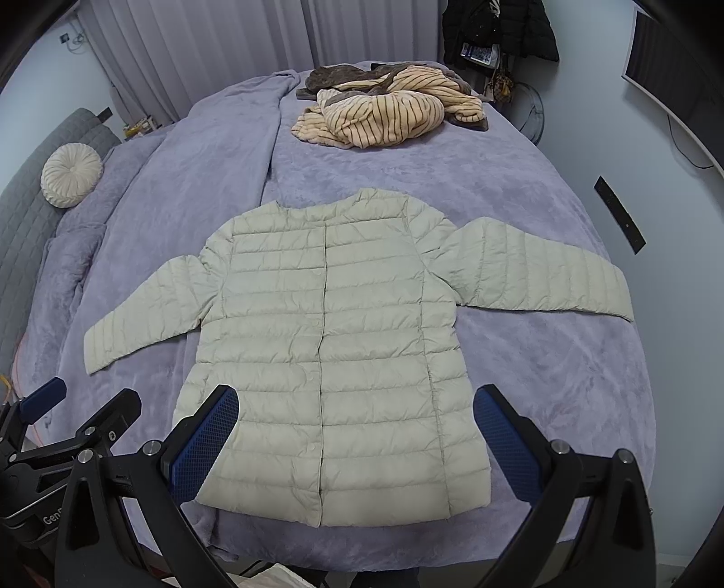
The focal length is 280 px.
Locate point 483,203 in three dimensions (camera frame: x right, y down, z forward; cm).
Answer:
(24.8, -20.4, 47.5)

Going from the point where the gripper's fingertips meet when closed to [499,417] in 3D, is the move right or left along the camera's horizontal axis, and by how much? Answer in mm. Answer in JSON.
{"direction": "right", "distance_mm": 53}

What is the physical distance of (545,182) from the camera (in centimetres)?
45.9

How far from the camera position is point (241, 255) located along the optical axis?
0.461m

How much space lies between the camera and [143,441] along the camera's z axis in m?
0.332

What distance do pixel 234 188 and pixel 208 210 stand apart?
8.0 cm

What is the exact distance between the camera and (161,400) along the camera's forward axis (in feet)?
1.209

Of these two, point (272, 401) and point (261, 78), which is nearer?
point (272, 401)

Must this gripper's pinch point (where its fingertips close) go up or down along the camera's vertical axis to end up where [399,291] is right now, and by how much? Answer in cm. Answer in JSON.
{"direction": "up", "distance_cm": 5.9}

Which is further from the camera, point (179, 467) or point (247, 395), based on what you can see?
point (247, 395)

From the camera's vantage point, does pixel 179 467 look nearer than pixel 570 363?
Yes

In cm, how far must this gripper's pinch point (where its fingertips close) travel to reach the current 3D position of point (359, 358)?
23.1

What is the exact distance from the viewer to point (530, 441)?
0.229 feet

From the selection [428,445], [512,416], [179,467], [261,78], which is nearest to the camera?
[179,467]

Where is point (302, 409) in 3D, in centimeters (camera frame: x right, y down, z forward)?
(-6.7, 12.8, 32.4)

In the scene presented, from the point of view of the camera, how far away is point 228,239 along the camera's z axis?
47.3cm

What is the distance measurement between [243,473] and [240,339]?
0.636 ft

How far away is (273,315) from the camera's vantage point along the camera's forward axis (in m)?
0.402

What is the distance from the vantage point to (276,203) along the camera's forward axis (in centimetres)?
49.9

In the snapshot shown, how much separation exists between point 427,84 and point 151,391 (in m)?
0.973

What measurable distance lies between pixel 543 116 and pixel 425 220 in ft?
5.164

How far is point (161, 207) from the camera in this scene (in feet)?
1.918

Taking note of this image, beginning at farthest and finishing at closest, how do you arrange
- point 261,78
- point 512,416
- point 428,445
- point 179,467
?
point 261,78, point 428,445, point 512,416, point 179,467

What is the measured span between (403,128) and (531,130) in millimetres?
1427

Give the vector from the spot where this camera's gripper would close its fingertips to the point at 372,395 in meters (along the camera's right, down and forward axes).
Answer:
(0.019, 0.072, 0.200)

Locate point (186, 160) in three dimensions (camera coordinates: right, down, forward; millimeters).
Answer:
(-542, -468, 669)

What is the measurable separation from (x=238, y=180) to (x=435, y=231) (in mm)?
474
